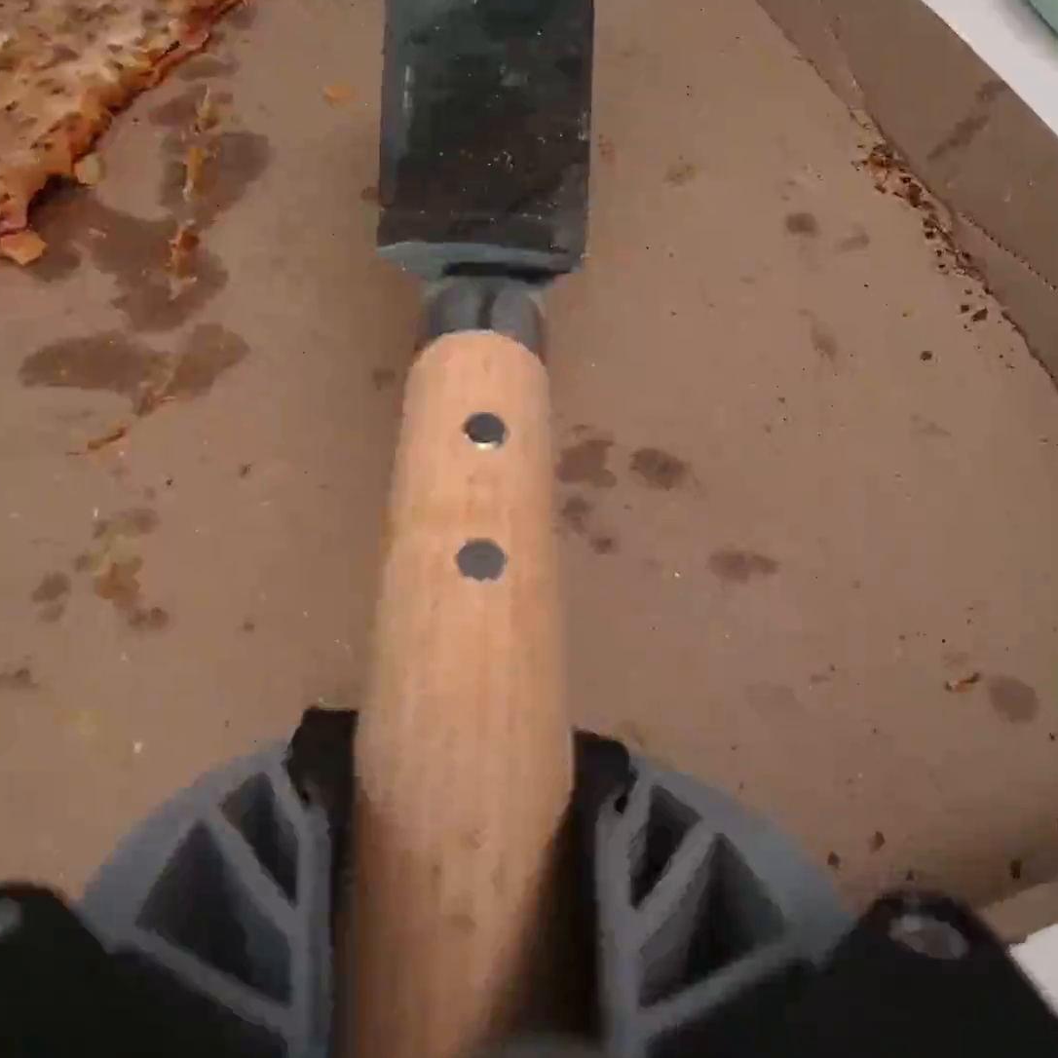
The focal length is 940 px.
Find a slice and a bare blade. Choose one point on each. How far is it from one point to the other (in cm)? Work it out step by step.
Slice: at (11, 57), depth ~ 33.1 cm
Bare blade: at (487, 92), depth ~ 20.6 cm
Difference in the image plane ~ 18.8 cm
Depth difference = 33.1 - 20.6 = 12.5 cm
Distance = sqrt(difference in the image plane**2 + depth difference**2) = sqrt(18.8**2 + 12.5**2) = 22.6 cm
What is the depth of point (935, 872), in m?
0.171
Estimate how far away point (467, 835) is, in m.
0.095
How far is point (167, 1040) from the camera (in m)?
0.066
